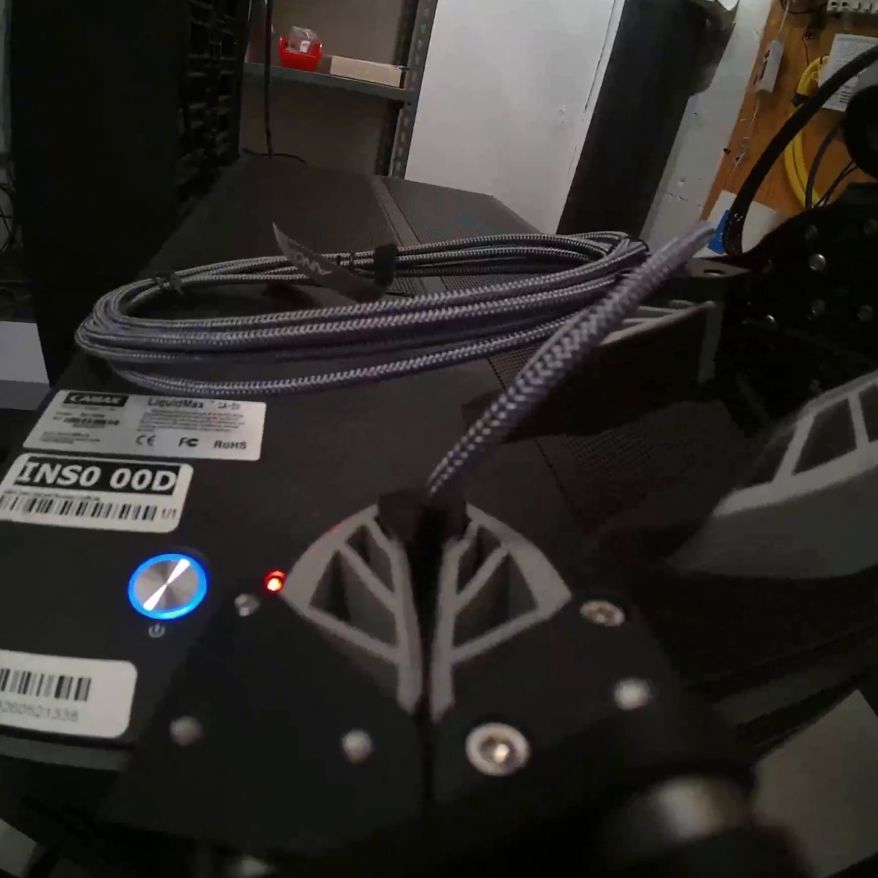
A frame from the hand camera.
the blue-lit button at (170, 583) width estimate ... 1.8 centimeters.
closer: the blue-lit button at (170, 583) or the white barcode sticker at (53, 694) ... The white barcode sticker.
